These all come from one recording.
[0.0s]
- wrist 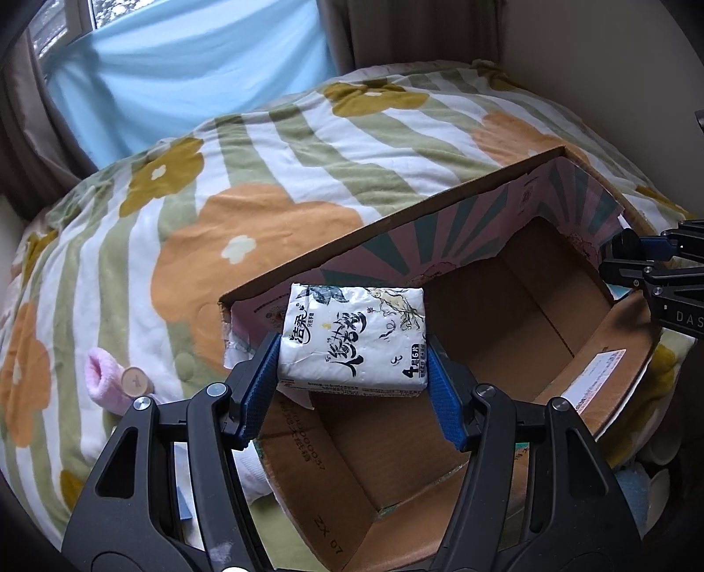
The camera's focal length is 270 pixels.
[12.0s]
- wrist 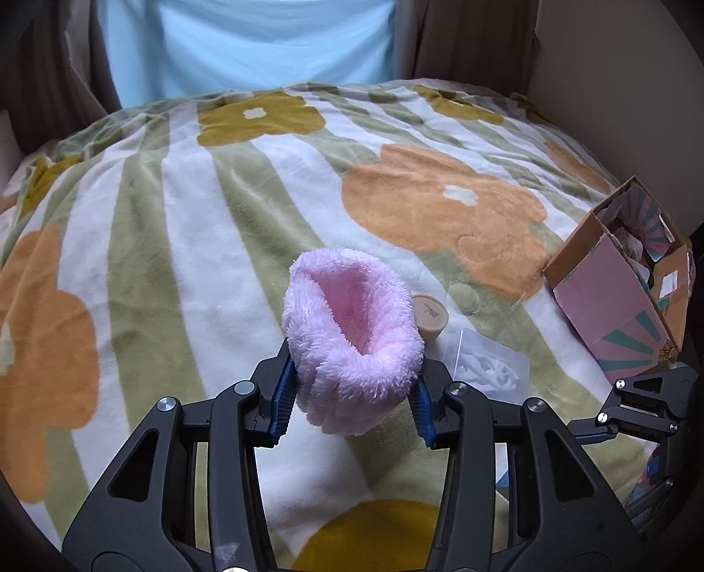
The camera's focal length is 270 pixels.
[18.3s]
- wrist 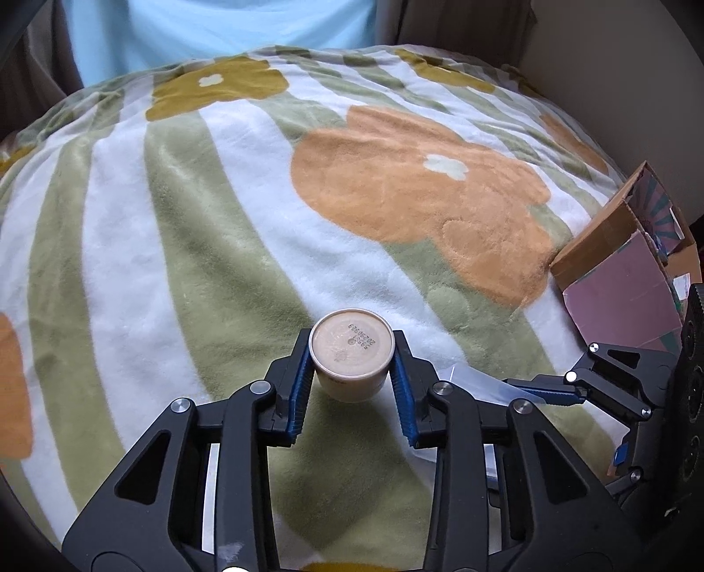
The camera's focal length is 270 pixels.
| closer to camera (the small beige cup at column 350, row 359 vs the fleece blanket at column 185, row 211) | The small beige cup |
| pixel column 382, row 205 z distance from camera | 20.4 cm |
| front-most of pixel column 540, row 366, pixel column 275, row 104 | Pixel column 540, row 366 |
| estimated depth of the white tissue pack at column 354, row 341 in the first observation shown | 10.5 cm |
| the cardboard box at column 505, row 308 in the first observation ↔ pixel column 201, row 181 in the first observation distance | 51.8 cm |
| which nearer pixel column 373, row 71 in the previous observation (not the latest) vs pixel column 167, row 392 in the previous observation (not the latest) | Pixel column 167, row 392 in the previous observation (not the latest) |
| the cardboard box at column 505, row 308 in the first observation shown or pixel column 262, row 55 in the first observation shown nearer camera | The cardboard box at column 505, row 308 in the first observation shown |
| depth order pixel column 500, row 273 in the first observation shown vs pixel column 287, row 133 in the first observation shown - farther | Pixel column 287, row 133 in the first observation shown |
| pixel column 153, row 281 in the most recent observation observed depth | 13.7 cm |
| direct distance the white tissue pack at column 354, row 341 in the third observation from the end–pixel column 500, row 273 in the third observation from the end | 19.6 cm |
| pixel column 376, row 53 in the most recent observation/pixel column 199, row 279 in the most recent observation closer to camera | Pixel column 199, row 279 in the most recent observation |
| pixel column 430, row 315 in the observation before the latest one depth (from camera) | 17.9 cm |
